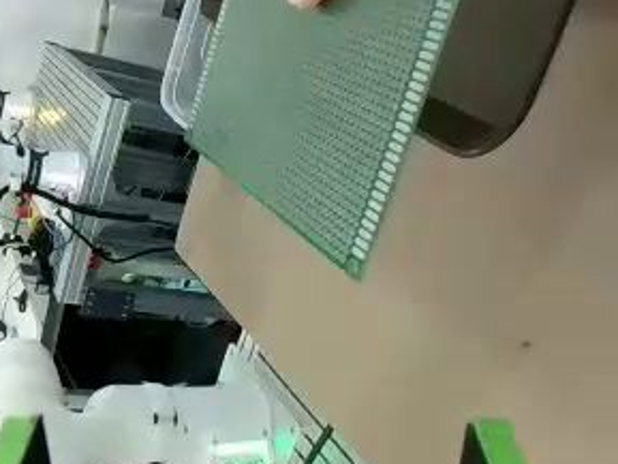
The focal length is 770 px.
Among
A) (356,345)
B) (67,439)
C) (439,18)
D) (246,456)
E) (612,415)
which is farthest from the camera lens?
(246,456)

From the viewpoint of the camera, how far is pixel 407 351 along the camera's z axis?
0.665 meters

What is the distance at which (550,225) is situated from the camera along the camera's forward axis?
1.818ft

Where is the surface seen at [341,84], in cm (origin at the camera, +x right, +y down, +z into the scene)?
(1.0, -4.6, 23.7)

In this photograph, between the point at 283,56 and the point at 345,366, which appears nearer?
the point at 283,56

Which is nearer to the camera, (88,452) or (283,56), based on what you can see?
(283,56)

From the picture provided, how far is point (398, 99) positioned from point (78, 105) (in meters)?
2.016

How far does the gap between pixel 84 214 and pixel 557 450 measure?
161.5cm

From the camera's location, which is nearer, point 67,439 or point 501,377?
point 501,377

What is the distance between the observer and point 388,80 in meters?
0.219

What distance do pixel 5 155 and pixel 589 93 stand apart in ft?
5.438

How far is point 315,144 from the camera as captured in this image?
24.4 cm

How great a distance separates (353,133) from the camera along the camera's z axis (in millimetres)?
229

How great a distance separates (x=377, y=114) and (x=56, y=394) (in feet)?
2.684

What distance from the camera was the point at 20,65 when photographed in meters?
2.888

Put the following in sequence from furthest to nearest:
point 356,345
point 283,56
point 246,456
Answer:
1. point 246,456
2. point 356,345
3. point 283,56

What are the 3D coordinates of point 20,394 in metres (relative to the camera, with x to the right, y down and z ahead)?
(-0.359, 0.206, 0.897)

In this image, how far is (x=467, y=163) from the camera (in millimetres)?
635

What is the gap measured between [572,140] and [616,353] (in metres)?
0.161

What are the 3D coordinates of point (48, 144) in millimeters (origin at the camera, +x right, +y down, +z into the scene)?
(-824, -278, 2318)

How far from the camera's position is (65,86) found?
7.325ft

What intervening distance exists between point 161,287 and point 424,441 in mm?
1758

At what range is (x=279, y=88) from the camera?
0.265 meters
